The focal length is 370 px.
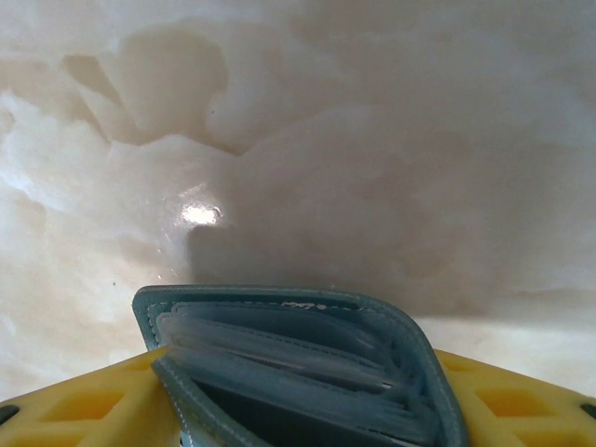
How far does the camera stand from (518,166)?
0.262 ft

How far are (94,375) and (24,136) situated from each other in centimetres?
6.6

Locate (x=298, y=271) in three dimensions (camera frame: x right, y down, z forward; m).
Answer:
(0.000, 0.012, 0.103)

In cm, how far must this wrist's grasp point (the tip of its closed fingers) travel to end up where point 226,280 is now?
3.3

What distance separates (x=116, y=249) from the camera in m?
0.110

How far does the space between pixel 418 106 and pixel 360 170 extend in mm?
19

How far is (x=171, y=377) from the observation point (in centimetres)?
7.3

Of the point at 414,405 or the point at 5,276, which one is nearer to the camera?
the point at 414,405

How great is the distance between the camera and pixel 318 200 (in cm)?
9.2

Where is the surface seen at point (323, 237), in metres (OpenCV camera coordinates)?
(0.007, 0.002, 0.096)

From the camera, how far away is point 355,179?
3.44 inches

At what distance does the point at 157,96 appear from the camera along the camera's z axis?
0.281 feet

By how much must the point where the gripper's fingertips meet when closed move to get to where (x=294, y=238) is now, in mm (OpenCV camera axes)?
(-2, -32, 5)

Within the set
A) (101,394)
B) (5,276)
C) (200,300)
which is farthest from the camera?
(5,276)

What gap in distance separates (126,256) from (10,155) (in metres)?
0.041

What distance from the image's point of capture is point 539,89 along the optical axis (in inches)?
2.85

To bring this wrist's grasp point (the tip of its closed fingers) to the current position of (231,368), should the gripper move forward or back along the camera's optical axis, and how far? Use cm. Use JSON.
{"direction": "back", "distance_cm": 2.0}

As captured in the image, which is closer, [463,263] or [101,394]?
[101,394]

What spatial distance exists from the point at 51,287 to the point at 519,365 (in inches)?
5.90

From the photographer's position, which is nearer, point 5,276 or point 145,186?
point 145,186

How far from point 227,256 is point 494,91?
0.076 m

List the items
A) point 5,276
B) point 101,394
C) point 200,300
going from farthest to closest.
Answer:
point 5,276 > point 200,300 > point 101,394

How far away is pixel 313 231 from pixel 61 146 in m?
0.070

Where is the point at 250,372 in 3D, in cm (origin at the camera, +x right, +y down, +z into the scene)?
(-1.0, 2.9, 7.3)

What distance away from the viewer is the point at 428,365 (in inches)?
3.06

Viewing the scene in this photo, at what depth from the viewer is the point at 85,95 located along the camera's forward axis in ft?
0.289

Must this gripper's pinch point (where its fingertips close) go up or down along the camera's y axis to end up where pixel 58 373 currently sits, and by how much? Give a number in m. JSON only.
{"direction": "down", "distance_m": 0.023}
